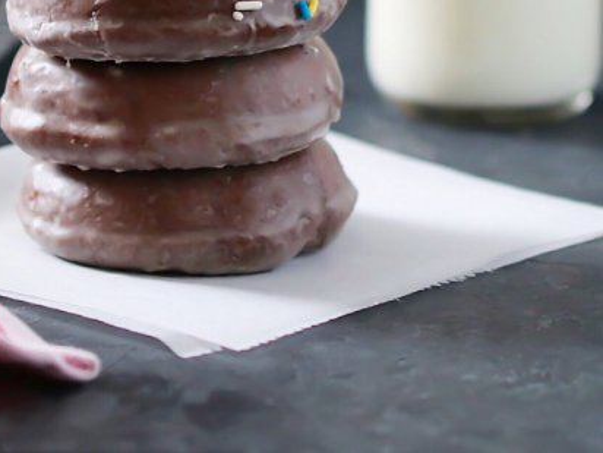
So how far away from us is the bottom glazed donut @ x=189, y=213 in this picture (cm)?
Approx. 61 cm.
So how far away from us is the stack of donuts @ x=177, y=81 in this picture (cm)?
Approx. 61 cm.
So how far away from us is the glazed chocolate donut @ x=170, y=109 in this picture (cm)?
Approx. 61 cm.
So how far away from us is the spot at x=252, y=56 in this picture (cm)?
Approx. 62 cm.
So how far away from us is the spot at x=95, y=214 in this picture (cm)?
Approx. 62 cm.
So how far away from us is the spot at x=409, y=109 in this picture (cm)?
Approx. 76 cm.
